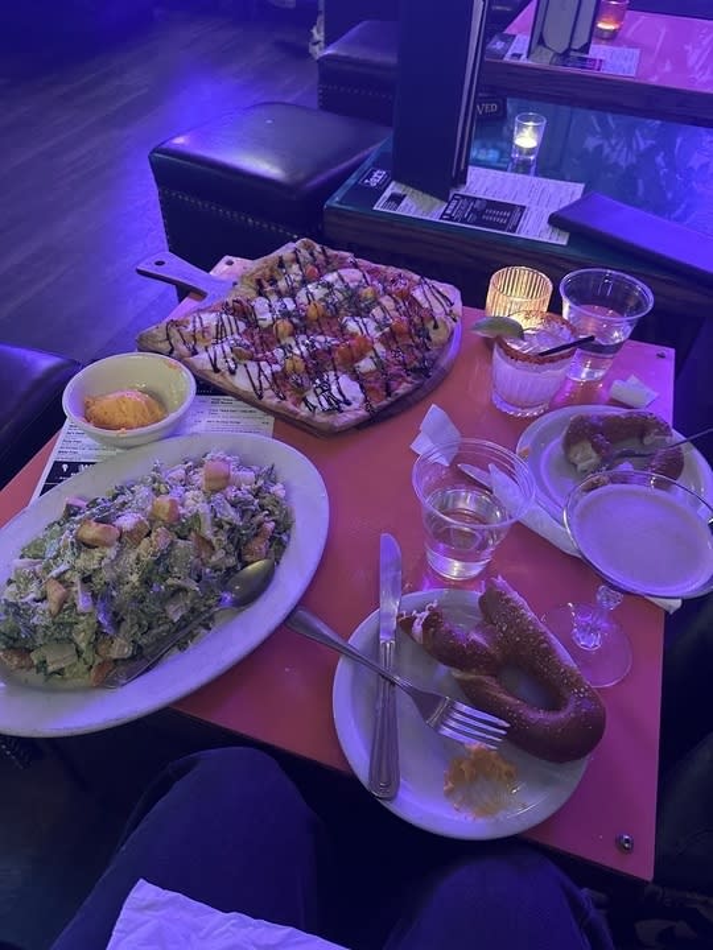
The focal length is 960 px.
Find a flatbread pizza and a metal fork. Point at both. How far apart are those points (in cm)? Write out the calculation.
Flatbread pizza: pixel (317, 337), depth: about 100.0 cm
Metal fork: pixel (423, 699), depth: about 67.3 cm
Offset across the image: about 31.3 cm
Depth offset = 100.0 - 67.3 = 32.7 cm
Distance = sqrt(offset across the image^2 + depth offset^2) = sqrt(31.3^2 + 32.7^2) = 45.3 cm
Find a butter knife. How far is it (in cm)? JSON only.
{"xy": [384, 688], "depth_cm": 69.1}
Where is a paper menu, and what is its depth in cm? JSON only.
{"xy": [198, 420], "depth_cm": 92.7}
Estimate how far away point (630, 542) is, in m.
0.688
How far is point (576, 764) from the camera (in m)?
0.654
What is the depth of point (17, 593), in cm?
73.0
